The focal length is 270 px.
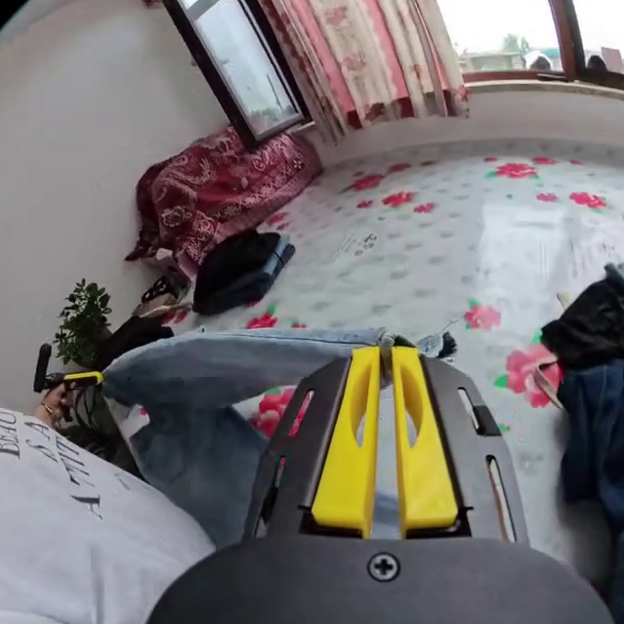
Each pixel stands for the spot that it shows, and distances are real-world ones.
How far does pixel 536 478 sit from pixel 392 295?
60.6 cm

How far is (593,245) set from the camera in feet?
1.82

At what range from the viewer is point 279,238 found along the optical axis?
1242mm

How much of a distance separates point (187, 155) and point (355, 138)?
1.17 meters

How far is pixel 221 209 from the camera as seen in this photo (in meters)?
1.71

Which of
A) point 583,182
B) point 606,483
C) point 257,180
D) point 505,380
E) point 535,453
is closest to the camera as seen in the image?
point 606,483

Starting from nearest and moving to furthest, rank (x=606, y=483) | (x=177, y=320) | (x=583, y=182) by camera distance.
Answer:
1. (x=606, y=483)
2. (x=583, y=182)
3. (x=177, y=320)

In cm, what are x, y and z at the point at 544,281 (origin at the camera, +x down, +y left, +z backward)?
(-10.8, -61.3, -56.4)

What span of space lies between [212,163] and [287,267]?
1.13 meters

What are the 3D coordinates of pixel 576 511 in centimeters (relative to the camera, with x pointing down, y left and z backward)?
(31.4, -41.4, -21.9)

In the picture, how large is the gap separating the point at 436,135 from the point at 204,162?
5.062 ft

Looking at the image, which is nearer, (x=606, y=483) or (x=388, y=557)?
(x=388, y=557)

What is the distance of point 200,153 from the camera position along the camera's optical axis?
1.70 meters

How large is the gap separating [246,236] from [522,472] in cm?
122.9

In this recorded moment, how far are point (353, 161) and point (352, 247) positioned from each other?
1247 mm

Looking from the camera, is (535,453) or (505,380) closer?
(535,453)

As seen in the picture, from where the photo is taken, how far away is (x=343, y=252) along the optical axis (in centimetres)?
109.9

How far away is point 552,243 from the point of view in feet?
2.10

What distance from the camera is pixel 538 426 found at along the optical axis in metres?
0.35

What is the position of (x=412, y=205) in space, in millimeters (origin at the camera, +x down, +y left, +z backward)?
(-495, -431, -1149)

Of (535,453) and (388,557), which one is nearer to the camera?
(388,557)

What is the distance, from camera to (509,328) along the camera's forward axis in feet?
1.73

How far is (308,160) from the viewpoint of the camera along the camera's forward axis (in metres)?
2.09
